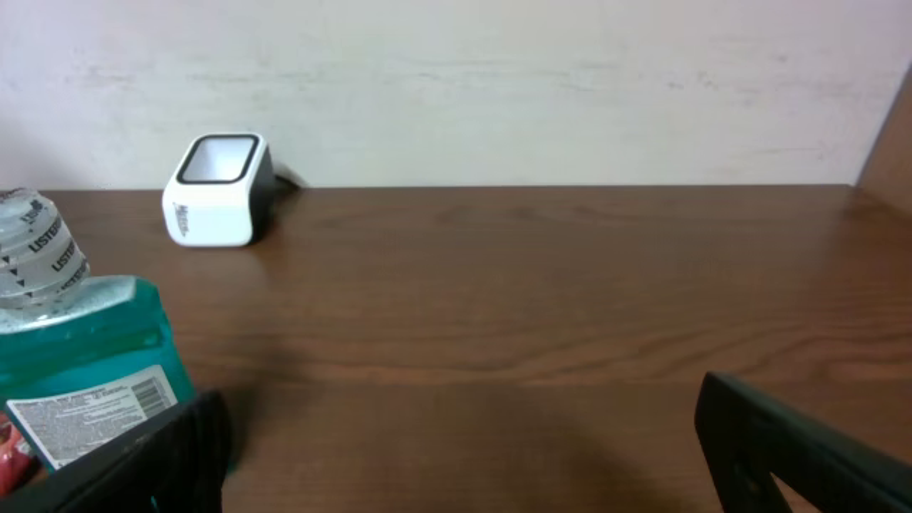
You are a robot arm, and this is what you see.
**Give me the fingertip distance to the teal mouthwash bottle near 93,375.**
174 millimetres.

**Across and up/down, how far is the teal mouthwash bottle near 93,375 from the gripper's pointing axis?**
147 millimetres to the left, 52 millimetres down.

